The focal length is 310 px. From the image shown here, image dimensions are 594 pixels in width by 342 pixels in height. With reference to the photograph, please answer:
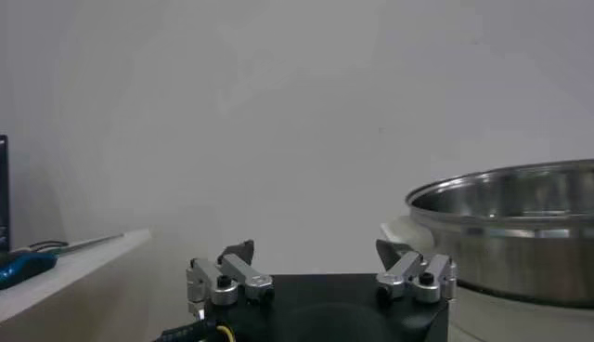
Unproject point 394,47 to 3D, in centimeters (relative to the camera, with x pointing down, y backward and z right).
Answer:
(-26.4, -63.8, 20.0)

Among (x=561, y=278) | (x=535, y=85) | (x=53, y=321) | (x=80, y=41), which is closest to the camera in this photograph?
(x=561, y=278)

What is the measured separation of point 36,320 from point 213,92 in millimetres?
699

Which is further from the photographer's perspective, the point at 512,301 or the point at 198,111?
the point at 198,111

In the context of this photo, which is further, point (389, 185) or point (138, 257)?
point (138, 257)

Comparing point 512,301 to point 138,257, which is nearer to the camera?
point 512,301

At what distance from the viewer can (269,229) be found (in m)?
0.685

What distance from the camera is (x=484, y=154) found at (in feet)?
2.113

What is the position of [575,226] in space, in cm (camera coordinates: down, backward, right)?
(3.9, -22.4, 20.5)

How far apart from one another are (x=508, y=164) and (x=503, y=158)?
1.7 cm

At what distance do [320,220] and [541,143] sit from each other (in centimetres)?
49.4

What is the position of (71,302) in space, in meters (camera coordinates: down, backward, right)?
(0.308, -0.725, -0.548)

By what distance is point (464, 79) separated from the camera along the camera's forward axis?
0.633 m

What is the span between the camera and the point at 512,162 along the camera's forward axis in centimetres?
64.2

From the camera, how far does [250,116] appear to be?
2.182 ft

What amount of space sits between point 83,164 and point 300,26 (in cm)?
58.0

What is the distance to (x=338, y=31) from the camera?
0.643 meters

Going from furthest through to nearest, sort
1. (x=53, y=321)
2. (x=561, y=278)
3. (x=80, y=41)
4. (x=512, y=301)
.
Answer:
(x=53, y=321) → (x=80, y=41) → (x=512, y=301) → (x=561, y=278)

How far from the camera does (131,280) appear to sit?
71.3 cm

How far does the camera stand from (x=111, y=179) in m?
0.695

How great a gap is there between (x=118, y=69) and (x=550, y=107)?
0.931 m

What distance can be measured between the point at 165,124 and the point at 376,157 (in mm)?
470

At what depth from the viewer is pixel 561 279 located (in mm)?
233
